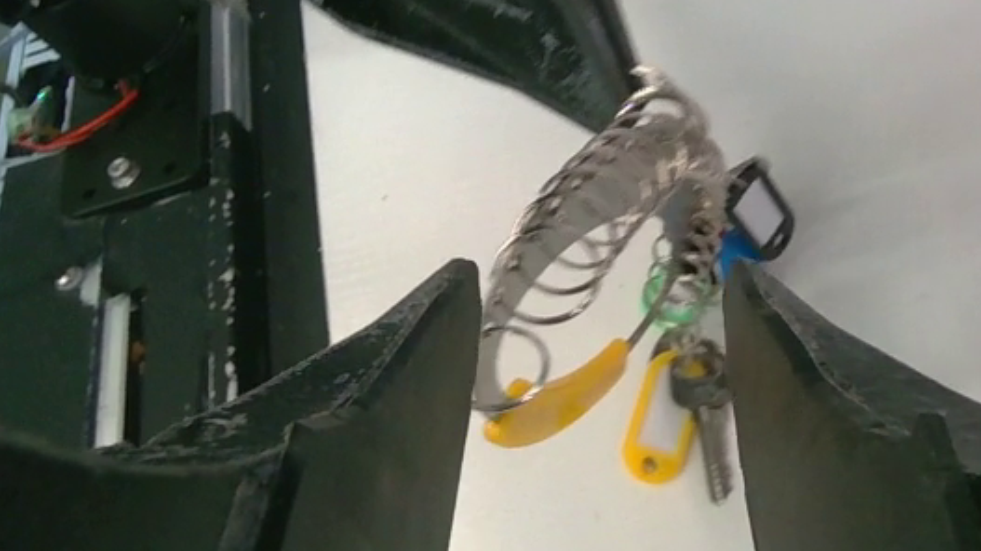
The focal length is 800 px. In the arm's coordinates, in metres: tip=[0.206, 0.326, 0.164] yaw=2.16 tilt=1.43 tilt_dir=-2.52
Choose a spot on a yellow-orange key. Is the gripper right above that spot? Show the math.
Yellow-orange key: pixel (659, 434)
Where the gripper would land: (683, 457)
Error right in the picture ~ -0.008 m
Error up in the picture ~ 0.009 m
Picture right, in the arm's axes = (cos(yaw), sin(yaw)) = (cos(2.16), sin(2.16)) = (-0.556, 0.831)
Picture up, in the arm's axes = (-sin(yaw), cos(yaw)) = (-0.831, -0.556)
Move = error right * picture right + error up * picture up = -0.008 * (-0.556, 0.831) + 0.009 * (-0.831, -0.556) = (-0.003, -0.012) m
Goal = tip + move = (0.206, 0.326) + (-0.003, -0.012) = (0.203, 0.314) m
Length of the move = sqrt((-0.003)**2 + (-0.012)**2) = 0.012 m
Lined up (within 0.02 m)? 0.012 < 0.02, so yes
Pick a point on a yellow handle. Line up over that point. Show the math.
Yellow handle: pixel (518, 429)
Where the gripper would land: (683, 457)
Error right in the picture ~ -0.031 m
Error up in the picture ~ -0.013 m (measured in the arm's xy plane; from this camera angle, the point appears above the landing spot)
Picture right, in the arm's axes = (cos(yaw), sin(yaw)) = (cos(2.16), sin(2.16)) = (-0.556, 0.831)
Picture up, in the arm's axes = (-sin(yaw), cos(yaw)) = (-0.831, -0.556)
Move = error right * picture right + error up * picture up = -0.031 * (-0.556, 0.831) + (-0.013) * (-0.831, -0.556) = (0.028, -0.019) m
Goal = tip + move = (0.206, 0.326) + (0.028, -0.019) = (0.234, 0.307) m
Length of the move = sqrt(0.028**2 + (-0.019)**2) = 0.034 m
Lined up to begin with (within 0.02 m)? 0.034 >= 0.02, so no
